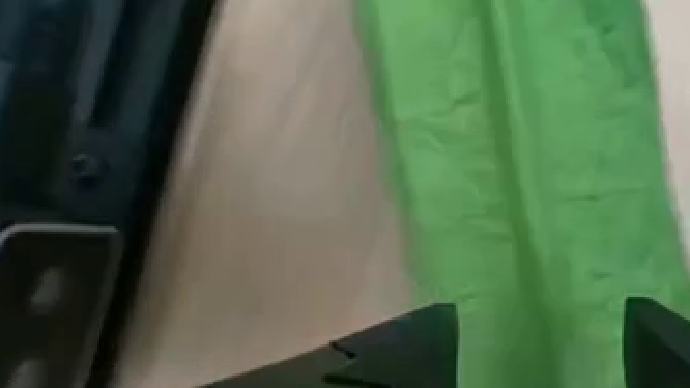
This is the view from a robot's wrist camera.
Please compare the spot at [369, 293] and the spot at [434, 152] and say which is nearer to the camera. The spot at [434, 152] sits closer.
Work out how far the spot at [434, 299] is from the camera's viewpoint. 5.0 inches from the camera.
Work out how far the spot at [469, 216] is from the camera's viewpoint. I'd estimate 4.7 inches.
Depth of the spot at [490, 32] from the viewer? Roughly 4.5 inches from the viewpoint.
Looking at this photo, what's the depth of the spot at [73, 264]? Roughly 5.5 inches from the viewpoint.
